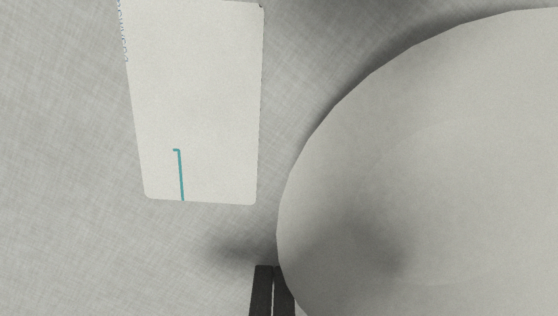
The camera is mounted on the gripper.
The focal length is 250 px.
### Which one's further back, the card located at 195,96 or the spot at pixel 425,295?
spot at pixel 425,295

### If you measured straight from the plate located at 434,182 to the card located at 195,96 with a ruler, what would you get, in inches? Digits only.
4.4

### Estimate how far from the lens the plate located at 434,182 is. Report lengths in inches. Digits only.
4.5

### I want to know how far the spot at pixel 154,15 is from the camera. Report lengths in inches. Digits only.
3.7

